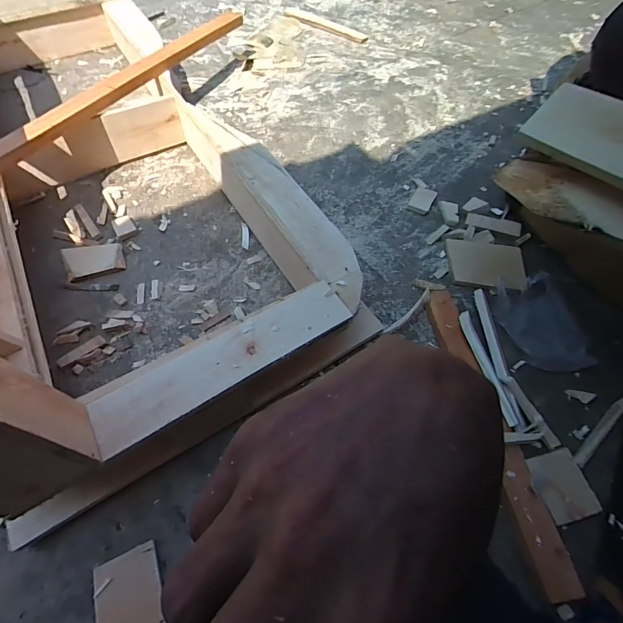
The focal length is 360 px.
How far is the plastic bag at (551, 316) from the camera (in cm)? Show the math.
Edges: (529, 280), (578, 371)
Real size ≈ 25.5 cm
Size in pixels = √((578 − 529)² + (371 − 280)²) = 103 px
Depth = focal length × real size / size in pixels = 360 × 25.5 / 103 = 89.1 cm
